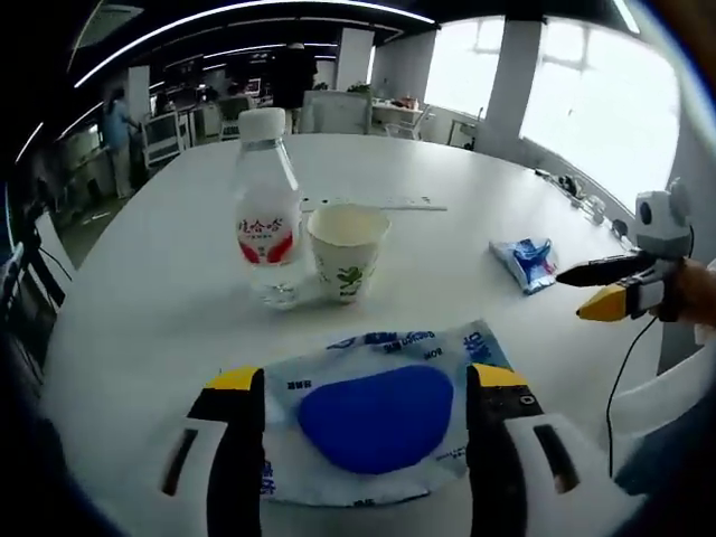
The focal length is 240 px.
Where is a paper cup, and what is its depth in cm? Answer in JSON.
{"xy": [347, 252], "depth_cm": 18.3}
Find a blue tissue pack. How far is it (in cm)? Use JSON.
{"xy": [525, 263], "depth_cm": 30.0}
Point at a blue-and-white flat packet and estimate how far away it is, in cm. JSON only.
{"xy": [375, 420], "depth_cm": 13.4}
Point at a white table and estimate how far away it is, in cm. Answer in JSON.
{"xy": [469, 179], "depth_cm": 60.6}
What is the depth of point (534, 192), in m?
0.70
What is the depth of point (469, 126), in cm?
229.6
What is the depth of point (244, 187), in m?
0.14
